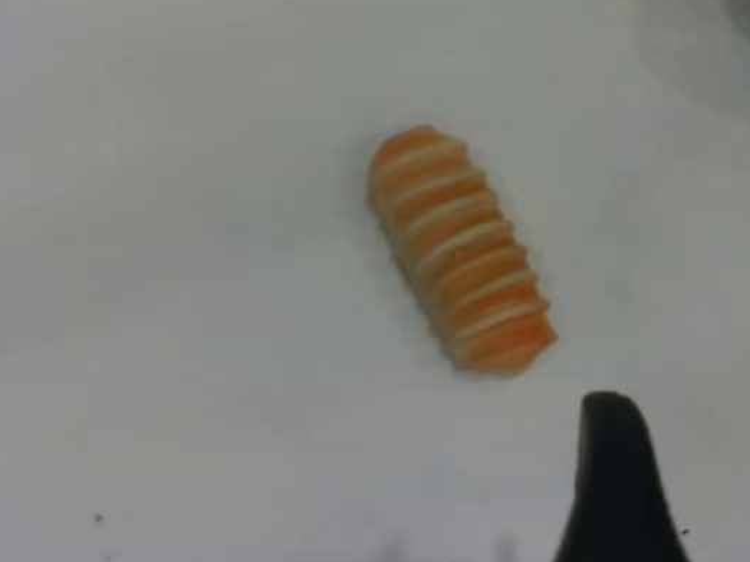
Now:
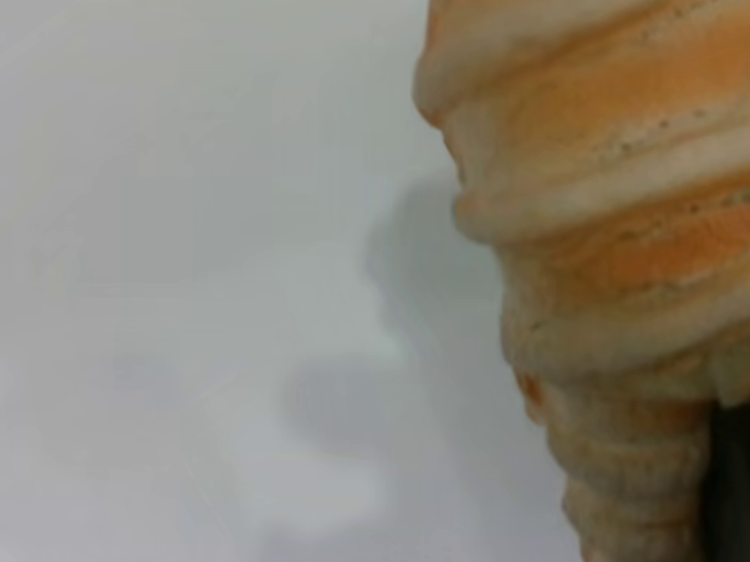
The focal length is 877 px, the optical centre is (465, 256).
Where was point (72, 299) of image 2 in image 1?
[230, 115]
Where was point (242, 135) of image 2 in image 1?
[336, 32]
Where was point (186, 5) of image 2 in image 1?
out of view
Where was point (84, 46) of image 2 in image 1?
out of view
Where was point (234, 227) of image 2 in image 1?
[328, 83]
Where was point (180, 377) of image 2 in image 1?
[290, 163]
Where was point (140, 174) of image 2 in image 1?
[274, 49]
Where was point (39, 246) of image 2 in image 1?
[212, 85]
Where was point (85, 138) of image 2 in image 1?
[244, 27]
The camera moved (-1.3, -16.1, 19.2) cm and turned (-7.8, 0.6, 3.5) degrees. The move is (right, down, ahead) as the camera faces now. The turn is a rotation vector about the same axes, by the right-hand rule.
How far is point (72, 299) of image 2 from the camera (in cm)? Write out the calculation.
Same point in image 1: (230, 115)
Lens distortion: small
With the camera's turn undone = (230, 115) rotated by (7.8, -0.6, -3.5) degrees = (200, 4)
Shift in y = 4 − 299 = -295 px
Pixels from centre = 4 − 256 = -252 px
Depth = (focal length × move down − pixels from centre × move ahead) / shift = (877 × (-16.1) − (-252) × 19.2) / (-295) = (-14119.7 − (-4838.4)) / (-295) = -9281.3 / (-295) = 31.5 cm
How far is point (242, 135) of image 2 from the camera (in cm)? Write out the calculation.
Same point in image 1: (336, 32)
Lens distortion: small
With the camera's turn undone = (336, 32) rotated by (7.8, -0.6, -3.5) degrees = (303, -92)
Shift in y = -92 − 135 = -227 px
Pixels from centre = -92 − 256 = -348 px
Depth = (focal length × move down − pixels from centre × move ahead) / shift = (877 × (-16.1) − (-348) × 19.2) / (-227) = (-14119.7 − (-6681.6)) / (-227) = -7438.1 / (-227) = 32.8 cm
